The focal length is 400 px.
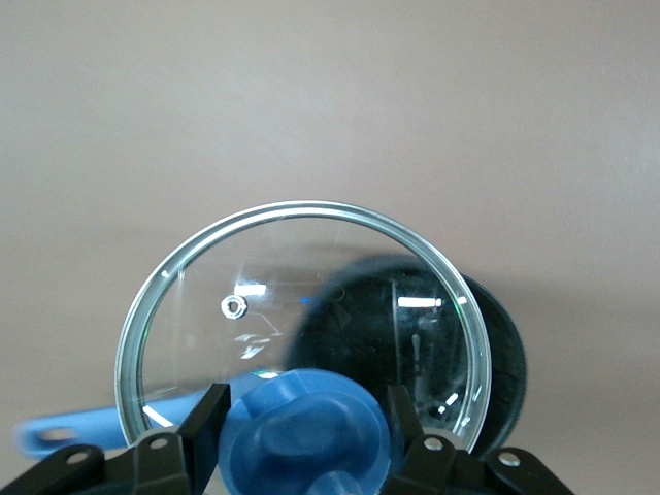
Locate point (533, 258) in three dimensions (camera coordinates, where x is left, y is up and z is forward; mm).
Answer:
(-175, -6, 348)

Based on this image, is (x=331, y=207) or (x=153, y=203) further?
(x=153, y=203)

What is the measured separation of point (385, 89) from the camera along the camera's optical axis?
1.078ft

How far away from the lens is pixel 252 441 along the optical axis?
0.133m

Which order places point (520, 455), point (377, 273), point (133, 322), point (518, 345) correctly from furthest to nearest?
1. point (518, 345)
2. point (377, 273)
3. point (133, 322)
4. point (520, 455)

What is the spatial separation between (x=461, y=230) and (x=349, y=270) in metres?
0.167

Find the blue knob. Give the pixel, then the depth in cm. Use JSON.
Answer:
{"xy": [305, 429], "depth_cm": 13.8}

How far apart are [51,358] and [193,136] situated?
242 millimetres

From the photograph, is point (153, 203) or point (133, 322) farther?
point (153, 203)

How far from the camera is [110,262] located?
1.149 feet

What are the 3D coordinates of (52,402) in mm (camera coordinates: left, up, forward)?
(263, -141, 370)

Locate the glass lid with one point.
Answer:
[299, 268]

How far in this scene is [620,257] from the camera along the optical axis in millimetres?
348

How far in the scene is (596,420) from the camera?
1.213 ft

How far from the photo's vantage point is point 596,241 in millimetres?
346

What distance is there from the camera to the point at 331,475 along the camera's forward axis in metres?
0.135

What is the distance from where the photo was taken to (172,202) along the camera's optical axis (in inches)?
13.48

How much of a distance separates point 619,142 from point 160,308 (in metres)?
0.385

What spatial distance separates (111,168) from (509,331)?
1.150 feet
